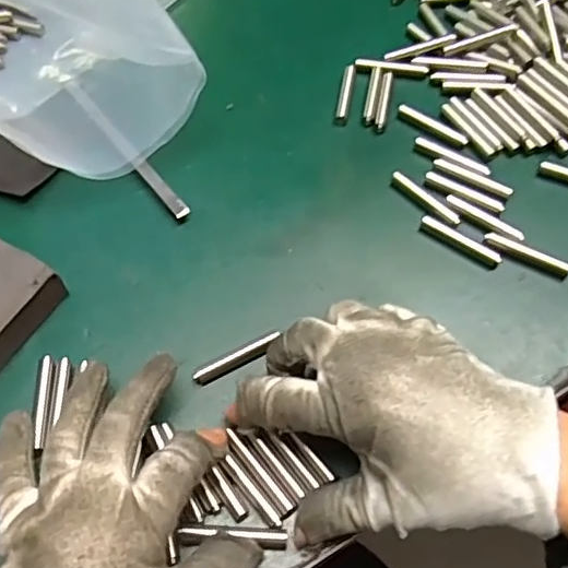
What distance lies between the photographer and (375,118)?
0.412 metres

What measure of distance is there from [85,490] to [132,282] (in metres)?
0.135

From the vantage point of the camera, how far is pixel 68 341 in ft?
1.082

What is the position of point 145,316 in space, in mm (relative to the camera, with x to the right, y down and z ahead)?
(-75, 17, 342)

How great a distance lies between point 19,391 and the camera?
320 mm

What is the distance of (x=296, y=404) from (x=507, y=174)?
220 millimetres

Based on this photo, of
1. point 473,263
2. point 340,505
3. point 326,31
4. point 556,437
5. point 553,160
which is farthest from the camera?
point 326,31

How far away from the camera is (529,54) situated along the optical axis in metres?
0.431

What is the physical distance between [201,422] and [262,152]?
7.05 inches

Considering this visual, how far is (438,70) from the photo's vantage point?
435 mm

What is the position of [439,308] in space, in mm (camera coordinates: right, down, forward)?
(84, 13, 348)

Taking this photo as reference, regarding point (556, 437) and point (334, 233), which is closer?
point (556, 437)

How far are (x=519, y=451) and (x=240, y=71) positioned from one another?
0.314 metres

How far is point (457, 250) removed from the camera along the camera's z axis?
1.189ft

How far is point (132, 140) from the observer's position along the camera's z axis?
0.385 m

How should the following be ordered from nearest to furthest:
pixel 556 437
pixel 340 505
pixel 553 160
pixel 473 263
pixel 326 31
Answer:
1. pixel 556 437
2. pixel 340 505
3. pixel 473 263
4. pixel 553 160
5. pixel 326 31

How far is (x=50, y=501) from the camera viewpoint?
0.831ft

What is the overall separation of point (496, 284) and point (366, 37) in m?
0.215

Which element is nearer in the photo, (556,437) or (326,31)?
(556,437)

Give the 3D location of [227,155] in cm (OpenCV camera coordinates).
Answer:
(-3.5, -8.0, 40.1)

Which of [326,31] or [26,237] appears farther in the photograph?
[326,31]

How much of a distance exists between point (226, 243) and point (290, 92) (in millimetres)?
127

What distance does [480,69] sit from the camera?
1.417ft
